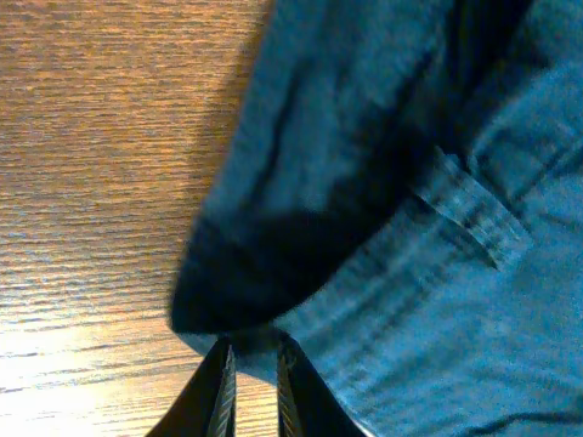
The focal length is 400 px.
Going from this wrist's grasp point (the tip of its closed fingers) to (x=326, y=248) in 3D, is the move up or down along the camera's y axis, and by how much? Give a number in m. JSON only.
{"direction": "up", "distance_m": 0.025}

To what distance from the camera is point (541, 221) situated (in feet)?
0.440

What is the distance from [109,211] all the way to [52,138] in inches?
0.92

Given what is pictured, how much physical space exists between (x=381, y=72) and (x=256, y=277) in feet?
0.224

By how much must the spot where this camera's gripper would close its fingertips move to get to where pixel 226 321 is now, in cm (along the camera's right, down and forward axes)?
(-1.1, -0.3, 2.4)

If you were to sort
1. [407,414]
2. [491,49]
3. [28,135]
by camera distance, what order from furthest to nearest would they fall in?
[407,414] > [491,49] > [28,135]

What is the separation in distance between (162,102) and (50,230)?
0.046 meters

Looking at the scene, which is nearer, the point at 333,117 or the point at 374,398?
the point at 333,117

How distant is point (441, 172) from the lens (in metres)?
0.117

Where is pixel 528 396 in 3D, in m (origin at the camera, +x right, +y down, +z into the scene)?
(0.087, 0.066, 0.151)

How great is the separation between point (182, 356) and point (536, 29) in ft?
0.464

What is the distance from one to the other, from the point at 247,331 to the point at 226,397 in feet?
0.141

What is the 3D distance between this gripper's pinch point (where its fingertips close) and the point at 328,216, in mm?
45

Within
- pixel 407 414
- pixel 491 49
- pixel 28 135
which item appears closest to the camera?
pixel 28 135

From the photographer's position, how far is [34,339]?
4.26 inches

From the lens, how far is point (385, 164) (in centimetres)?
11.7

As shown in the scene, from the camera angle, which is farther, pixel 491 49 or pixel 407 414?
pixel 407 414

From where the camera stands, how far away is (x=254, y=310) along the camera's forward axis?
0.391 ft

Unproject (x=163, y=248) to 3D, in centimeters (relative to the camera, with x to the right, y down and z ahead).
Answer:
(-3.7, 0.9, 11.0)

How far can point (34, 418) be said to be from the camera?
0.375 feet

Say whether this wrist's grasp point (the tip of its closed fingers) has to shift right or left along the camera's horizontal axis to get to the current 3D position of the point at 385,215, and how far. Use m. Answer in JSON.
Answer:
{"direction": "right", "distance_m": 0.036}

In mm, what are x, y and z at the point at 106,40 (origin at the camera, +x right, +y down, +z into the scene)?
(-46, -44, 94)

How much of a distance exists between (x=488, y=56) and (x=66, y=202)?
126mm

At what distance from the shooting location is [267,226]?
0.115 meters

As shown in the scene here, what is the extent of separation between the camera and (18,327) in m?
0.106

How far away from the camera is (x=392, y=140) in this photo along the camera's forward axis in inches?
4.57

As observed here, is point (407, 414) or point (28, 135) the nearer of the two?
point (28, 135)
